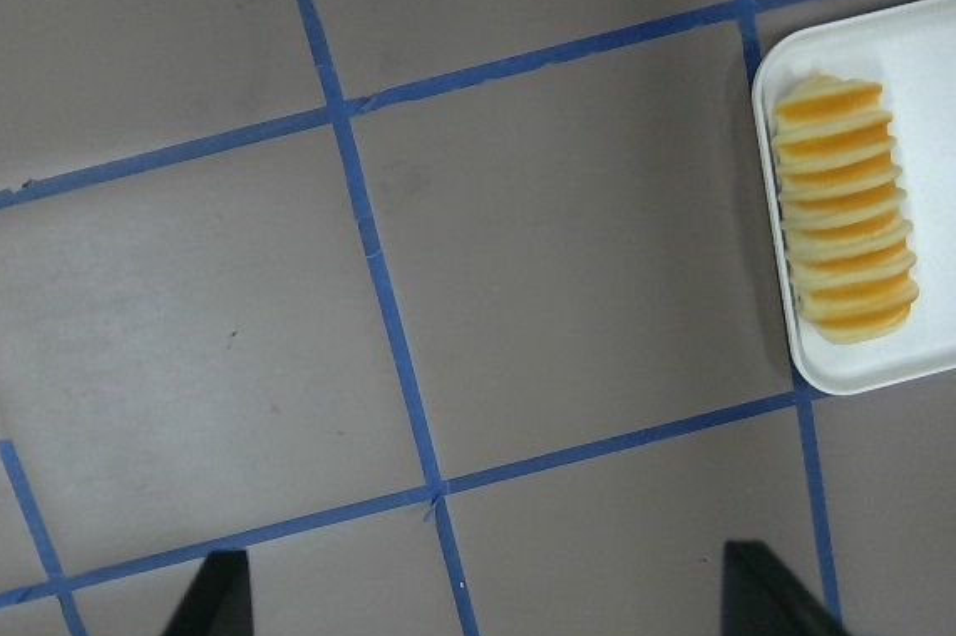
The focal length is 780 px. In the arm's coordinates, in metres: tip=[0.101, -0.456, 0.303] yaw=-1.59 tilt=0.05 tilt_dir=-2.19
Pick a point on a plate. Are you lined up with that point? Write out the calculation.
Plate: at (901, 47)
Spot straight below the gripper: (424, 309)
Gap right in the picture ≈ 0.277 m
Gap up in the picture ≈ 0.146 m
Picture right, in the arm's axes = (cos(yaw), sin(yaw)) = (cos(-1.59), sin(-1.59)) = (-0.019, -1.000)
Picture up, in the arm's axes = (-sin(yaw), cos(yaw)) = (1.000, -0.019)
Move = gap right × picture right + gap up × picture up = 0.277 × (-0.019, -1.000) + 0.146 × (1.000, -0.019) = (0.141, -0.280) m
Goal = tip + move = (0.101, -0.456) + (0.141, -0.280) = (0.242, -0.736) m
Length of the move = √(0.141² + (-0.280)²) = 0.313 m
Lined up (within 0.02 m)? 0.313 ≥ 0.02, so no
